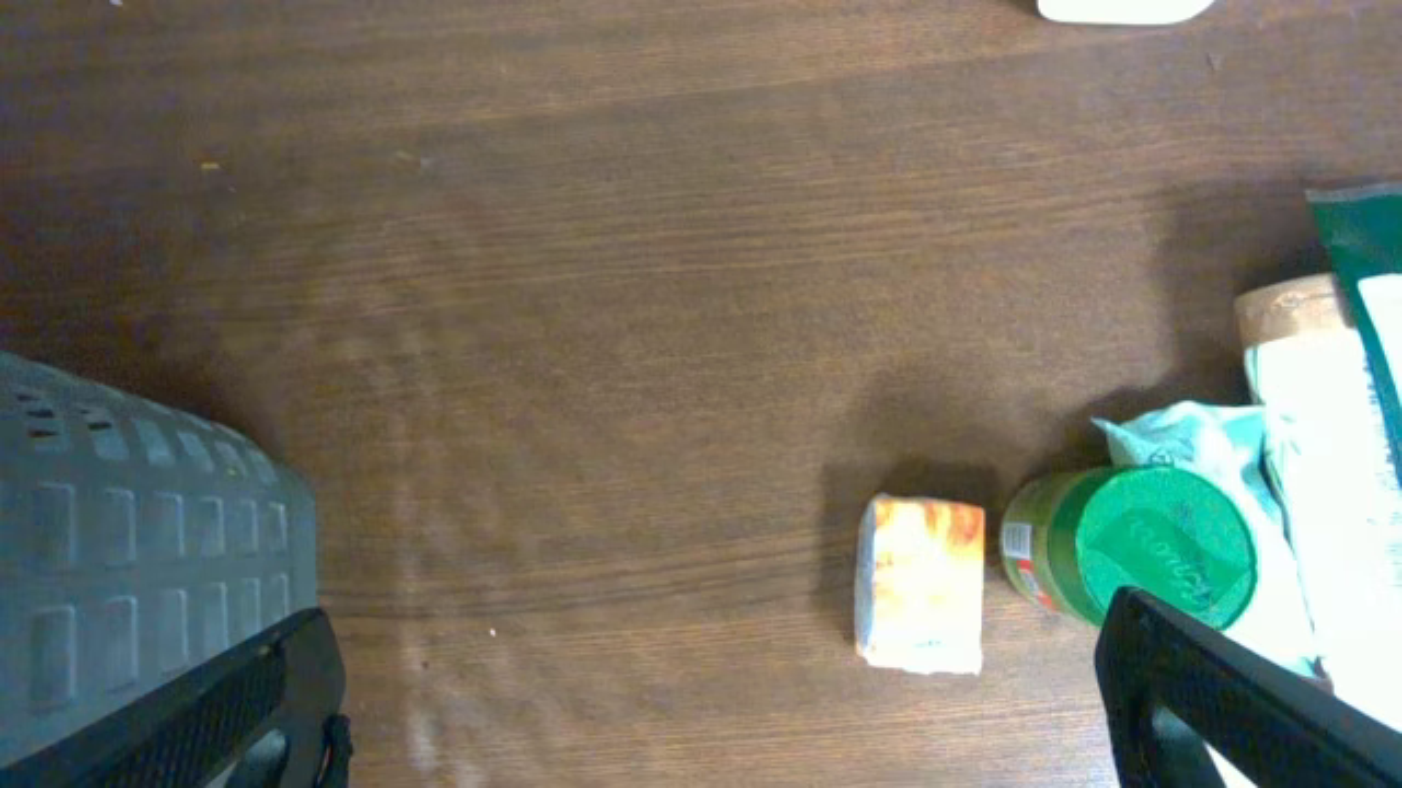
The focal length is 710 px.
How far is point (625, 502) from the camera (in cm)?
36.1
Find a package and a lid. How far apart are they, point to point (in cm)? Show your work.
Package: pixel (923, 532), depth: about 32.1 cm
Lid: pixel (1162, 526), depth: about 26.5 cm
Gap across the image: about 7.4 cm
Depth gap = 32.1 - 26.5 = 5.6 cm
Straight-line distance = sqrt(gap across the image^2 + depth gap^2) = sqrt(7.4^2 + 5.6^2) = 9.3 cm
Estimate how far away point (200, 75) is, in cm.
41.4
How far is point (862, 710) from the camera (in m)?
0.34
